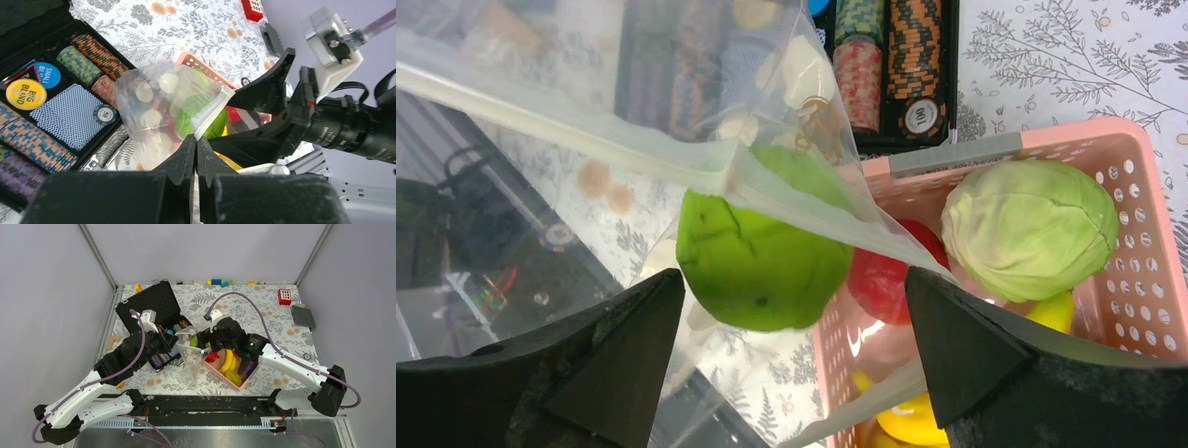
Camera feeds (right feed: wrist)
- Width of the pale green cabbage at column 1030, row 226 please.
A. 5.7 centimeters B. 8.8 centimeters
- B
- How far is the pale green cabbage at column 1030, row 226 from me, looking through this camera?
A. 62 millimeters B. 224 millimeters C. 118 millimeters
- B
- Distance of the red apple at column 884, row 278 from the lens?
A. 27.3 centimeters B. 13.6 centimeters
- A
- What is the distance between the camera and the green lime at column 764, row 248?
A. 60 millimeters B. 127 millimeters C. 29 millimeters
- B
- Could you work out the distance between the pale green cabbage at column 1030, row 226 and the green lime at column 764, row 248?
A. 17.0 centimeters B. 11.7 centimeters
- A
